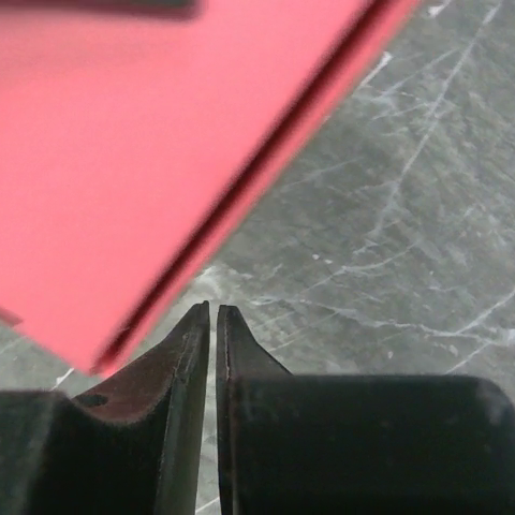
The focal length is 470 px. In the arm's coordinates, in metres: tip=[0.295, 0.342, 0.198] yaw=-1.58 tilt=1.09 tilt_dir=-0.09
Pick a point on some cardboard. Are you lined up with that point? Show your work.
Cardboard: pixel (52, 142)
Going straight down, the gripper lands at: (187, 336)
Error right in the image ~ -0.039 m
Error up in the image ~ 0.030 m
Image right, in the arm's axes = (cos(yaw), sin(yaw)) = (cos(-1.58), sin(-1.58)) = (-0.009, -1.000)
Image up, in the arm's axes = (-sin(yaw), cos(yaw)) = (1.000, -0.009)
Move = error right * image right + error up * image up = -0.039 * (-0.009, -1.000) + 0.030 * (1.000, -0.009) = (0.030, 0.039) m
Target = tip + move = (0.295, 0.342) + (0.030, 0.039) = (0.325, 0.381) m
Distance to move = sqrt(0.030**2 + 0.039**2) = 0.049 m
Lined up (within 0.02 m)? 0.049 >= 0.02, so no
